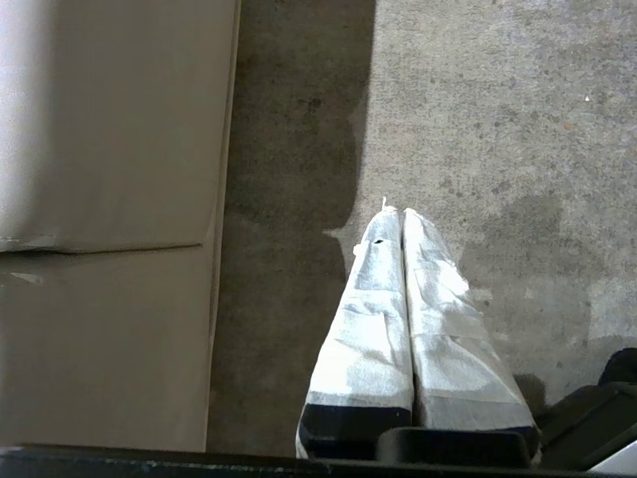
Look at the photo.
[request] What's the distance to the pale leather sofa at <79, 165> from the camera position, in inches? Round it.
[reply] Around 8 inches.
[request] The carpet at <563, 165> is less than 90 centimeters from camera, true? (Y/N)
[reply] Y.
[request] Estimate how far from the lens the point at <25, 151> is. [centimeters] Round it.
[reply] Around 18 centimeters.
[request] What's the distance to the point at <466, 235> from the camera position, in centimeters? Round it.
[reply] Around 55 centimeters.
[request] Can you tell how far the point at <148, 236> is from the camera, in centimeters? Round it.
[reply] Around 29 centimeters.
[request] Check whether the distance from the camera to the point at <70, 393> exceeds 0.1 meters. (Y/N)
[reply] Y.
